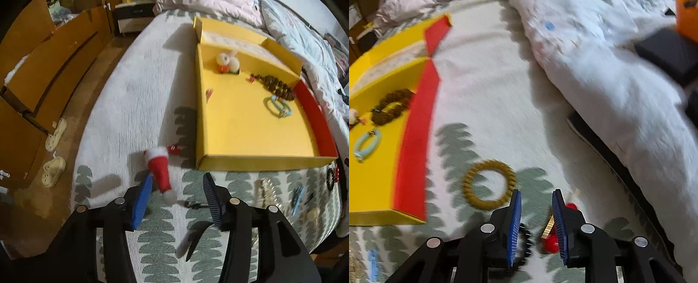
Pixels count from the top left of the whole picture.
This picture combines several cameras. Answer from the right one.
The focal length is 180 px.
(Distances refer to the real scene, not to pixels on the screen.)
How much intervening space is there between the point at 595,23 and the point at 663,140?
0.894 feet

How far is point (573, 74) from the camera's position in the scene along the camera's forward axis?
20.1cm

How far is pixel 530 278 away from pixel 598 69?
0.785 ft

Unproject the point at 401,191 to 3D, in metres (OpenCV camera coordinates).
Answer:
(-0.115, 0.045, 0.134)

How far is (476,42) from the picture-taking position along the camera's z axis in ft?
1.14

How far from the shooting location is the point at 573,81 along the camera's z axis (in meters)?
0.20

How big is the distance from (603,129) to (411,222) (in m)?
0.24

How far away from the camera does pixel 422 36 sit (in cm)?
40.9

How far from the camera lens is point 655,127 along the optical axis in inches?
4.89

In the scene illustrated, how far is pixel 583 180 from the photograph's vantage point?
198mm

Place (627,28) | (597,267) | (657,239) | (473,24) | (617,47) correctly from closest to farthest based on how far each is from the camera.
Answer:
1. (597,267)
2. (657,239)
3. (617,47)
4. (627,28)
5. (473,24)

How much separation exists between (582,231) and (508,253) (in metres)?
0.03

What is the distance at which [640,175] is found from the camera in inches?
5.43

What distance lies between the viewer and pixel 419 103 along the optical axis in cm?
20.4

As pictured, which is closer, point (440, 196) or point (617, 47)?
point (440, 196)

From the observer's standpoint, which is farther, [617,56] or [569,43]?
[569,43]

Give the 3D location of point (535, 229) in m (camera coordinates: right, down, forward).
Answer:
(0.012, 0.090, 0.166)
